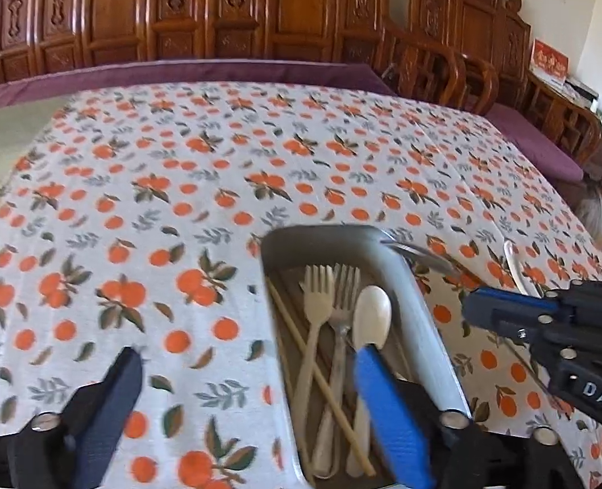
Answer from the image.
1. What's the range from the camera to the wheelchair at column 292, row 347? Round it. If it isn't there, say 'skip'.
skip
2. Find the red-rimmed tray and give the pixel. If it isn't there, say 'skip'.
skip
